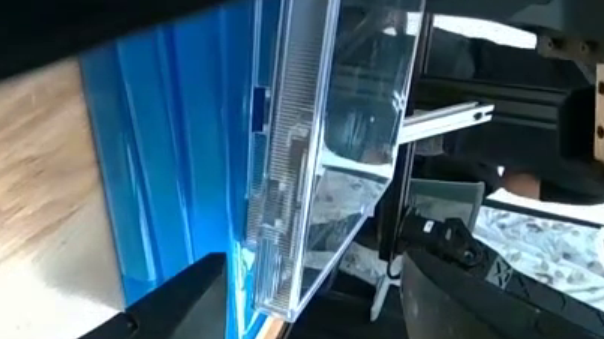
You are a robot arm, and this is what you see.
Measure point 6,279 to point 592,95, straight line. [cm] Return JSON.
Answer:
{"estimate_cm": 24.2}
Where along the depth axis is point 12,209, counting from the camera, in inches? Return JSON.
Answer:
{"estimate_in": 3.5}
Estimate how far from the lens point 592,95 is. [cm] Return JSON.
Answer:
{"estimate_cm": 23.0}
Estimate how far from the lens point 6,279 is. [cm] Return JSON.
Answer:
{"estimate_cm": 9.1}
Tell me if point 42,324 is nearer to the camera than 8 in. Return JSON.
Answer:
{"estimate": true}
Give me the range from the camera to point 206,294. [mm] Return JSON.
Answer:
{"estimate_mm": 81}
